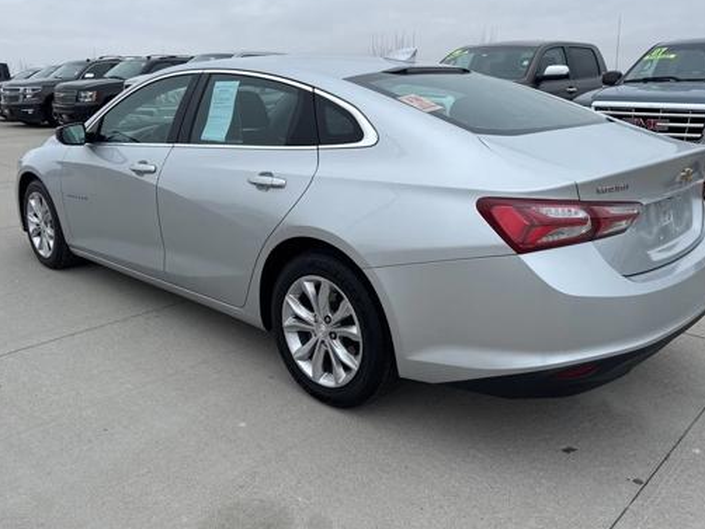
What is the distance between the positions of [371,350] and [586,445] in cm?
98

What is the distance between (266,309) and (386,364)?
801 millimetres

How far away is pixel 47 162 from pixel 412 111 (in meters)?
3.15

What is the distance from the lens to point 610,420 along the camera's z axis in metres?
3.27

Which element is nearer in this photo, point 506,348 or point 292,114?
point 506,348

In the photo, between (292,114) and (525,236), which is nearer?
(525,236)

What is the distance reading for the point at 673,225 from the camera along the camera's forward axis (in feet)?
10.1

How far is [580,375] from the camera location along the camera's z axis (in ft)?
8.74

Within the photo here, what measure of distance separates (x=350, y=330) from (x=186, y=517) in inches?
39.6

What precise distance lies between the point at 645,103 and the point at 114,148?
194 inches

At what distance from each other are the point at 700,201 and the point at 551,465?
147 cm

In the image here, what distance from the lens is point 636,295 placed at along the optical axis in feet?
8.85

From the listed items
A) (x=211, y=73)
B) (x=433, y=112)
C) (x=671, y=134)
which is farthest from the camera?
(x=671, y=134)

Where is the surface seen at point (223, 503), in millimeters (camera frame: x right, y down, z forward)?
(-472, 875, 2668)

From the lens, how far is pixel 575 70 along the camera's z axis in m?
10.5

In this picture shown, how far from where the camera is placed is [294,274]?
3302 millimetres

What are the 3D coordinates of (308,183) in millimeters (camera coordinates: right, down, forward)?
(-196, -361, 3201)

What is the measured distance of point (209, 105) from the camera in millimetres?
3905

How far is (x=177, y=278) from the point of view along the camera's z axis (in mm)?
4024

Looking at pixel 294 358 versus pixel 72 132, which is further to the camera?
pixel 72 132

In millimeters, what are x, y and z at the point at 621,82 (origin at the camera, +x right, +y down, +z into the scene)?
(2988, -2032, 8112)

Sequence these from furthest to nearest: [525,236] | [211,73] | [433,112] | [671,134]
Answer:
[671,134] → [211,73] → [433,112] → [525,236]

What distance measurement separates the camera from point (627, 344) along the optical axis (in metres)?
2.69
